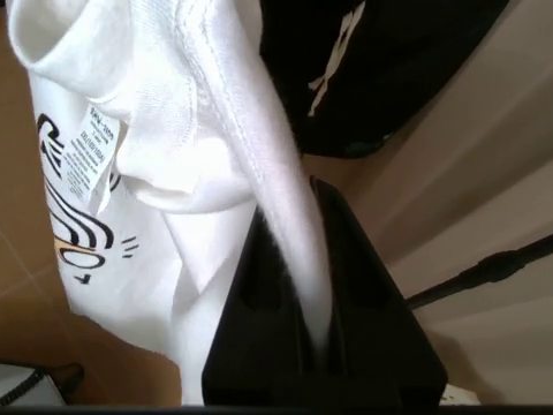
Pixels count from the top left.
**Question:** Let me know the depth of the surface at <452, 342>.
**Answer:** Approximately 111.0 centimeters.

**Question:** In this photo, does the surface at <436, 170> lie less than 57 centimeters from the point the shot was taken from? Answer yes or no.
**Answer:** No

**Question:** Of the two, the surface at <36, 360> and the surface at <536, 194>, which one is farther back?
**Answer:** The surface at <36, 360>.

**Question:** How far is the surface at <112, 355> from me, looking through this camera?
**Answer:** Somewhere near 101.5 centimeters.

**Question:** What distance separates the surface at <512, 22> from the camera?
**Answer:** I'd estimate 58.1 centimeters.

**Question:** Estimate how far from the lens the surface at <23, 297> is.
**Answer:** 102.0 centimeters.

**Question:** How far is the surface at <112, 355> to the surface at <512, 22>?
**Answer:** Best guess: 116.5 centimeters.

